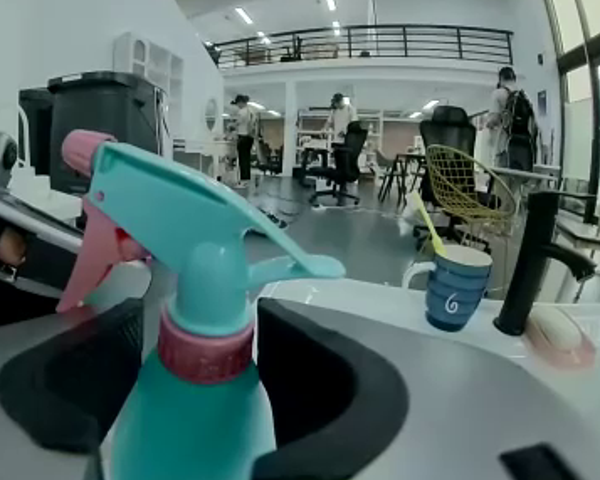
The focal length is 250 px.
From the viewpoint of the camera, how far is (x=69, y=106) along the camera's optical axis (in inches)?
29.70

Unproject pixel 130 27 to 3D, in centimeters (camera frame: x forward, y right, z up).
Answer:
(167.9, -168.9, 230.4)

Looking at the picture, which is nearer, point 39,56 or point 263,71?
point 39,56

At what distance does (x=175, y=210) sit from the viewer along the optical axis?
0.070 metres

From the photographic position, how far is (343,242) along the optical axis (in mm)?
2185

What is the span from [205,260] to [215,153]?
12.562 feet

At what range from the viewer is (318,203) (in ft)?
10.932

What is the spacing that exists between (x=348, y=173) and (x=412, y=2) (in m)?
4.380

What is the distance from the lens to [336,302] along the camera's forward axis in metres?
0.377

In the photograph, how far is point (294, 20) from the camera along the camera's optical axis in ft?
15.170

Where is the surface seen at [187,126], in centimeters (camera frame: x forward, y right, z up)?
(307.4, -152.5, 158.9)

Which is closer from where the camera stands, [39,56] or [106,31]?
[39,56]

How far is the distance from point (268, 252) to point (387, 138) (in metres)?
4.259

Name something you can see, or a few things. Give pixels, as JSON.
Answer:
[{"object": "spray bottle", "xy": [180, 437]}]

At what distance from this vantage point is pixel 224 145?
11.854ft

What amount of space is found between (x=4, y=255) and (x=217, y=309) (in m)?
0.102

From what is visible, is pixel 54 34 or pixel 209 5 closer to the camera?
pixel 54 34

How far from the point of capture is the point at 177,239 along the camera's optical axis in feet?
0.257
